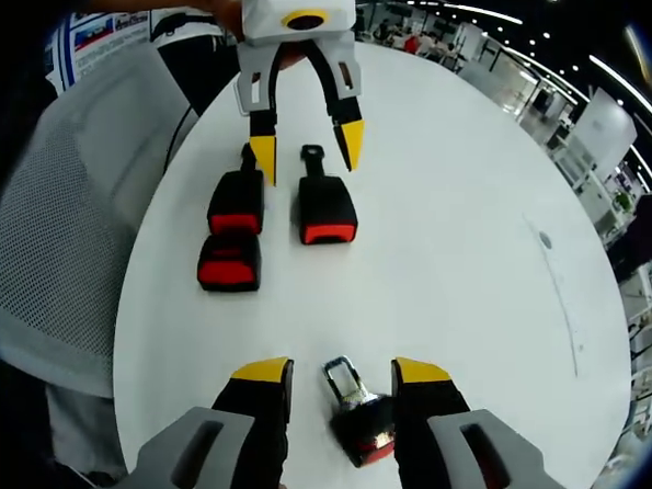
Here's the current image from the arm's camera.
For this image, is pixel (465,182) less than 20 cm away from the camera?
No.
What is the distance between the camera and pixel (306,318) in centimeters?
18.5 cm.
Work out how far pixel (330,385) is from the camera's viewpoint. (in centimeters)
15.3 cm.
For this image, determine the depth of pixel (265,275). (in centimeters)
20.0 cm.
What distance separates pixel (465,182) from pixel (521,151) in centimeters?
47.6 cm.
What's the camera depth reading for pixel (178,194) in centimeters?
23.7 cm.
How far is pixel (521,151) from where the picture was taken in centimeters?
50.3 cm.
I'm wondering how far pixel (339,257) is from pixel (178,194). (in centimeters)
20.6 cm.
